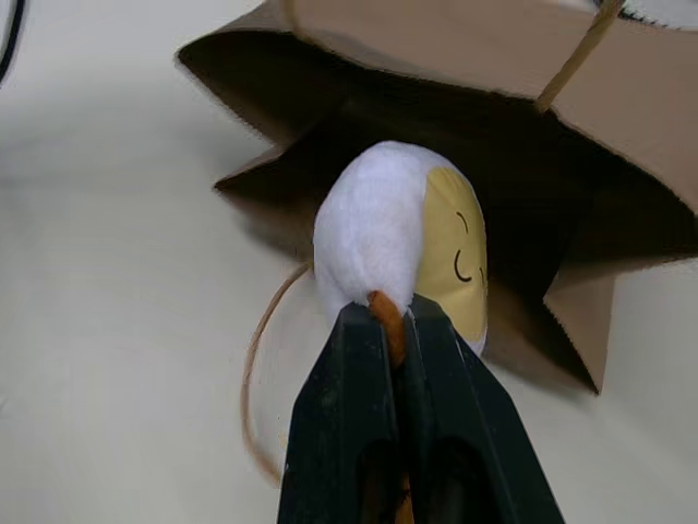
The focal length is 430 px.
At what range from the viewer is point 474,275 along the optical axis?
122 mm

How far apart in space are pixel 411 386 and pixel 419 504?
1.7cm

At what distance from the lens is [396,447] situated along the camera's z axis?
5.9 cm

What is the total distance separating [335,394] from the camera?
0.06 meters

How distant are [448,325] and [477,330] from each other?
4.9 cm

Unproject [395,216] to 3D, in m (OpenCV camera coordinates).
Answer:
(0.012, -0.010, 0.097)

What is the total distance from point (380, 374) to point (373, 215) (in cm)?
4.2

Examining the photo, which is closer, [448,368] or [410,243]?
[448,368]

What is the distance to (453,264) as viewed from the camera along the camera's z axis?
0.373 ft

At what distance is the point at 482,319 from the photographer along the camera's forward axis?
0.407 ft

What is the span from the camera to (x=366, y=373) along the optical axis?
65 mm

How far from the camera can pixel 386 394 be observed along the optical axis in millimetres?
62

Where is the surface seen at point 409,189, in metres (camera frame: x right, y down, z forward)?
(0.016, -0.018, 0.106)

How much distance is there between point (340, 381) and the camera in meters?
0.06

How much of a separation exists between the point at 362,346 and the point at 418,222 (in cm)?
4.2

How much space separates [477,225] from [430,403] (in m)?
0.08

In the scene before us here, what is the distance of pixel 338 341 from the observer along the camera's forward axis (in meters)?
0.07

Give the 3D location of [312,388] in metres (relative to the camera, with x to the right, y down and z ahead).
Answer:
(-0.005, 0.020, 0.069)
